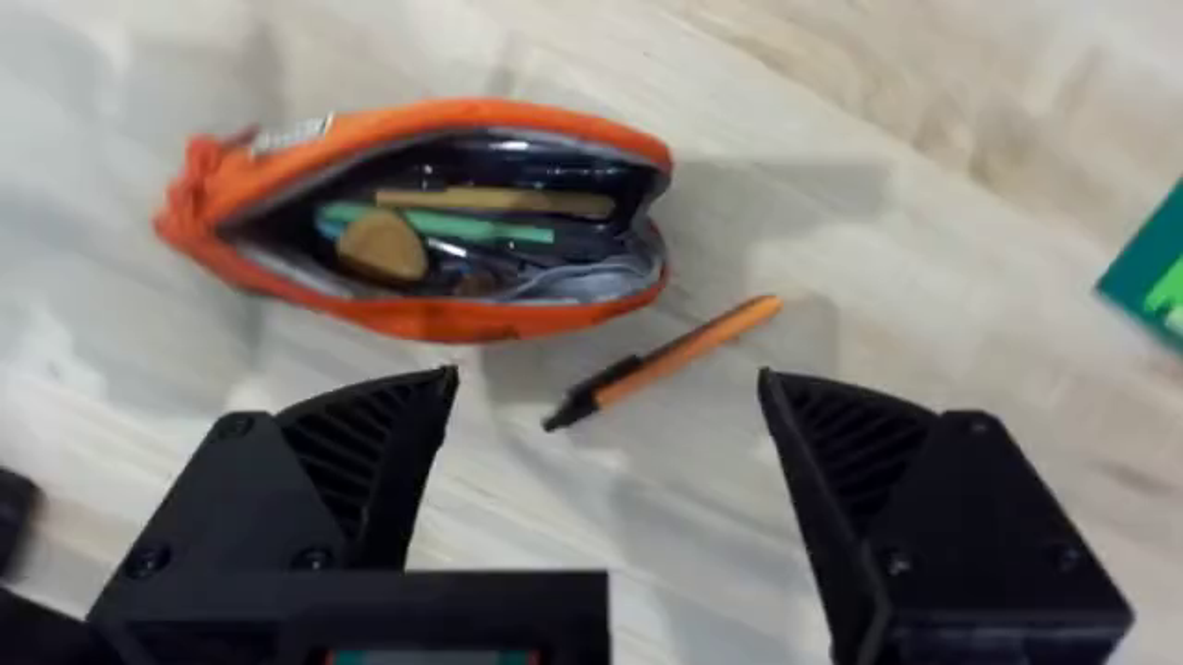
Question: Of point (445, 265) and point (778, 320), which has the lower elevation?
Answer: Point (778, 320).

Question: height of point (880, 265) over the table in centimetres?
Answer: 0.0 centimetres.

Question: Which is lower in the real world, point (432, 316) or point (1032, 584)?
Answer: Point (432, 316).

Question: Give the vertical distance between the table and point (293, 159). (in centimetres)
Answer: 10.1 centimetres.

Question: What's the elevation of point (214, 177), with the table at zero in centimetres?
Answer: 9.4 centimetres.

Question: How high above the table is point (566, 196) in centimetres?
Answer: 3.0 centimetres.

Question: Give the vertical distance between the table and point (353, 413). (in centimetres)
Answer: 23.7 centimetres.

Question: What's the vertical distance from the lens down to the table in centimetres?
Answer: 36.0 centimetres.

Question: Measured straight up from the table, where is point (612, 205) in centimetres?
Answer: 2.9 centimetres.

